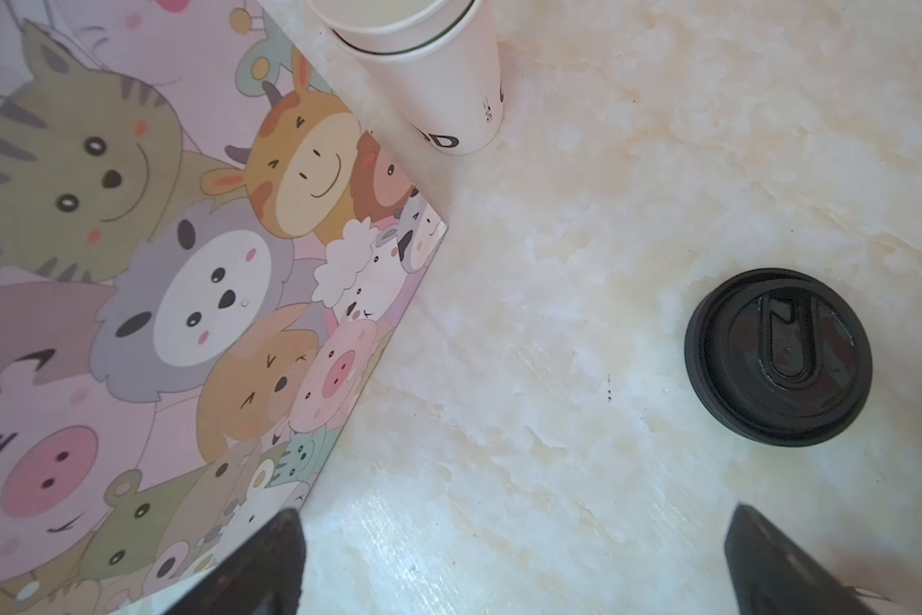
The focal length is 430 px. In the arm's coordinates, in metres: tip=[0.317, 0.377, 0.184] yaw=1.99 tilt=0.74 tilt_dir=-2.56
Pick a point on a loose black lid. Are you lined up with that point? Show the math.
Loose black lid: at (779, 357)
Going straight down, the gripper lands at: (554, 460)
Offset right in the picture ≈ 0.119 m
Offset up in the picture ≈ 0.052 m
Picture right, in the arm's axes = (cos(yaw), sin(yaw)) = (cos(1.99), sin(1.99)) = (-0.407, 0.913)
Picture up, in the arm's axes = (-sin(yaw), cos(yaw)) = (-0.913, -0.407)
Move = offset right × picture right + offset up × picture up = 0.119 × (-0.407, 0.913) + 0.052 × (-0.913, -0.407) = (-0.096, 0.087) m
Goal = tip + move = (0.317, 0.377) + (-0.096, 0.087) = (0.221, 0.464) m
Length of the move = √((-0.096)² + 0.087²) = 0.130 m
Lined up (within 0.02 m)? 0.130 ≥ 0.02, so no
